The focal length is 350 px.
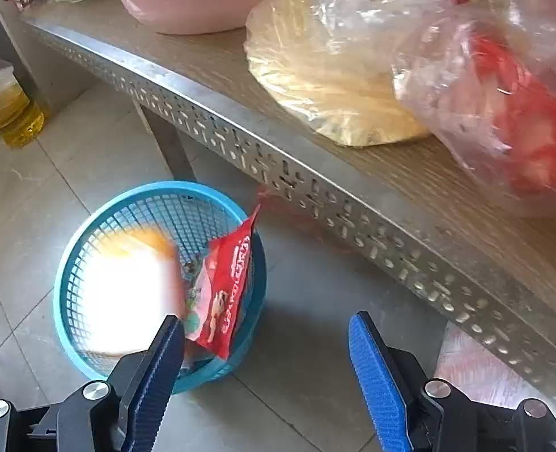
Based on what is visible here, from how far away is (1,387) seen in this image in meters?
0.474

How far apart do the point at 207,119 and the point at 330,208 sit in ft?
0.385

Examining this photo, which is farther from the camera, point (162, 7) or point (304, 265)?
point (304, 265)

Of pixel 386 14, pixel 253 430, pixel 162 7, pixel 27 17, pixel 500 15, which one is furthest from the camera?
pixel 27 17

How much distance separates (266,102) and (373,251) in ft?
0.415

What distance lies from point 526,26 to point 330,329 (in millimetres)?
479

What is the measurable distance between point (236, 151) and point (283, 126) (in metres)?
0.040

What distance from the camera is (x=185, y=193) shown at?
1.333 ft

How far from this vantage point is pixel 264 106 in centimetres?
23.4

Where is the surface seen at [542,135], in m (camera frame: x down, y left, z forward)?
(-0.041, -0.118, 0.117)

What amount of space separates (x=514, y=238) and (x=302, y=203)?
0.137 m

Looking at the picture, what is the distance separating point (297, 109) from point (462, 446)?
0.668ft

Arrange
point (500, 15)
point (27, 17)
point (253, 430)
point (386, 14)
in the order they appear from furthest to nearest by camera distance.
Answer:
point (27, 17) → point (253, 430) → point (386, 14) → point (500, 15)

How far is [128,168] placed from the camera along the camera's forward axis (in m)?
0.715

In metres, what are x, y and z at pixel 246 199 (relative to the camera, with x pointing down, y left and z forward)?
(-0.048, 0.058, 0.632)

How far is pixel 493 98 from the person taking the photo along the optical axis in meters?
0.122

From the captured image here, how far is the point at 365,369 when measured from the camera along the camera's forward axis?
0.302ft

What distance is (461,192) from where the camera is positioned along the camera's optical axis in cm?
18.6

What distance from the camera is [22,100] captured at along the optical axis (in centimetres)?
77.0

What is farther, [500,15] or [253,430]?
[253,430]

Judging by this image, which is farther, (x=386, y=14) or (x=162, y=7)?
(x=162, y=7)

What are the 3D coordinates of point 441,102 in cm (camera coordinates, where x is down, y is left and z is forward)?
(-5.5, -7.3, 13.5)

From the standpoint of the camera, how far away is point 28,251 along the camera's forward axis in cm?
62.9
